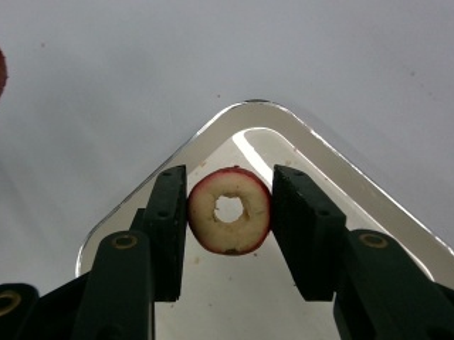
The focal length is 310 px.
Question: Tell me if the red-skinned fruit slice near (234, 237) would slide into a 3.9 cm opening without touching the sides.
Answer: Yes.

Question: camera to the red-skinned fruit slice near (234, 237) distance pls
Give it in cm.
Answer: Roughly 8.3 cm.

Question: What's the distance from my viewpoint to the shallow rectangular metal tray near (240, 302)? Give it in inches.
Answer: Close to 6.3 in.

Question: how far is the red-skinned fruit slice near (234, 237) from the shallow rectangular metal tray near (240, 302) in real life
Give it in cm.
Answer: Straight line: 9.2 cm.

